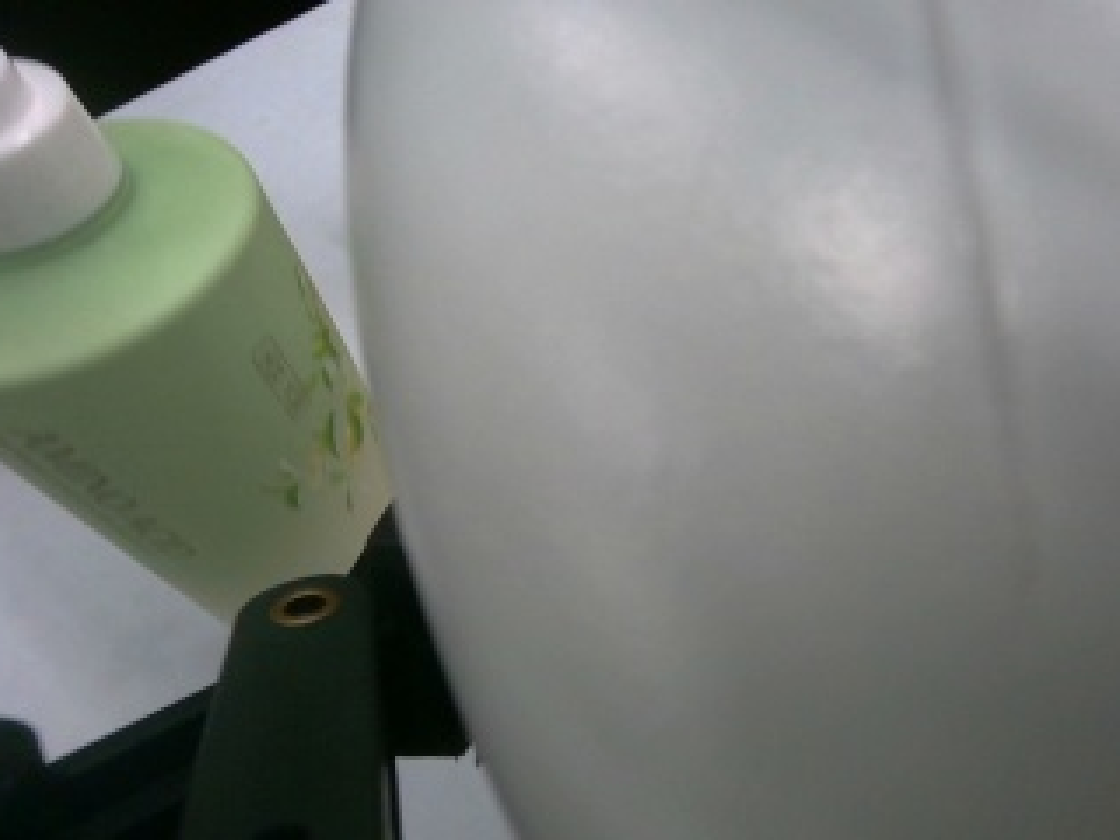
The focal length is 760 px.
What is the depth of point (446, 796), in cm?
25.9
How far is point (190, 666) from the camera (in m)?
0.286
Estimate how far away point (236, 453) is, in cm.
17.2
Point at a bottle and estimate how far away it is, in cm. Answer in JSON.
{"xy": [131, 358], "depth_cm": 14.3}
